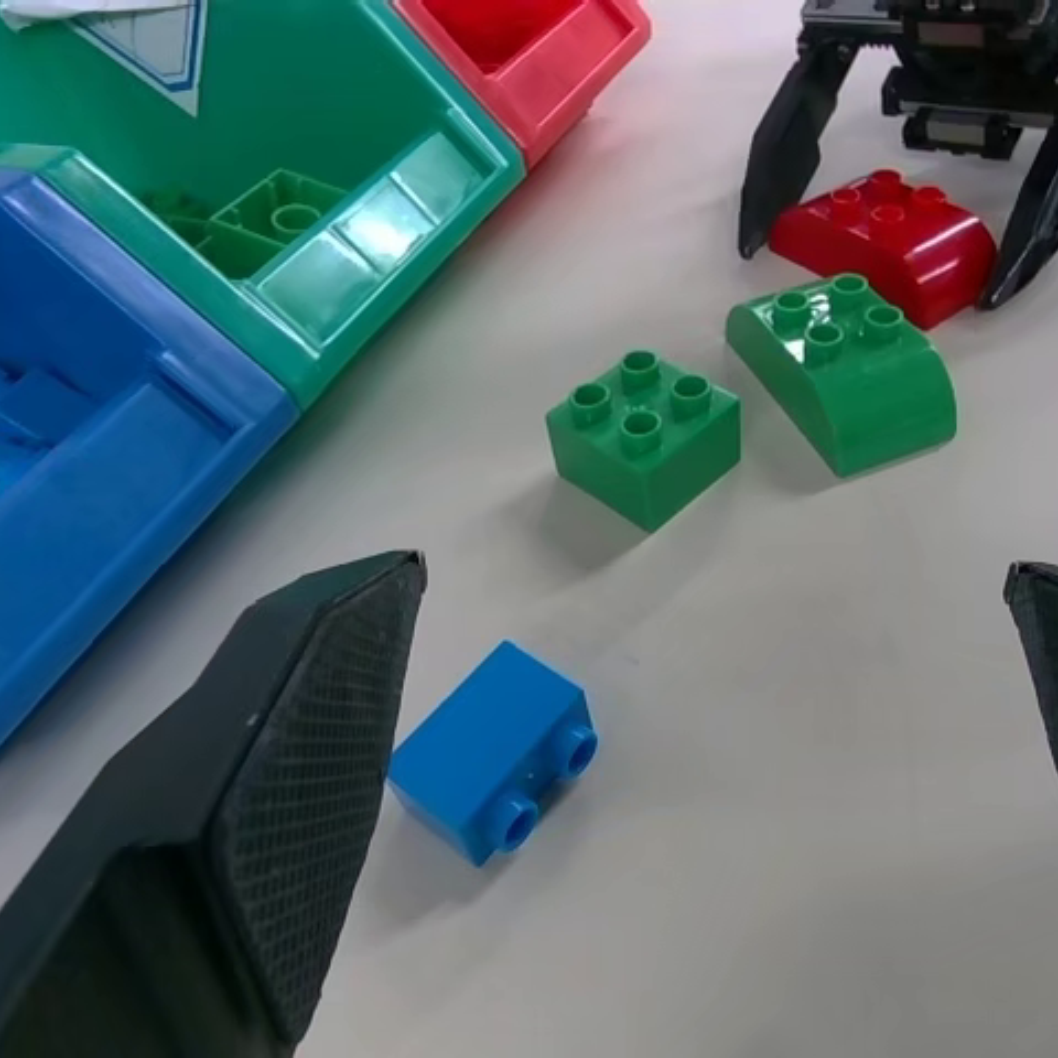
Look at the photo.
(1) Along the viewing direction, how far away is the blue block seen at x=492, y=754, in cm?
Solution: ~14.2 cm
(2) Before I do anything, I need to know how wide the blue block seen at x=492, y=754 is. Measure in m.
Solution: ~0.033 m
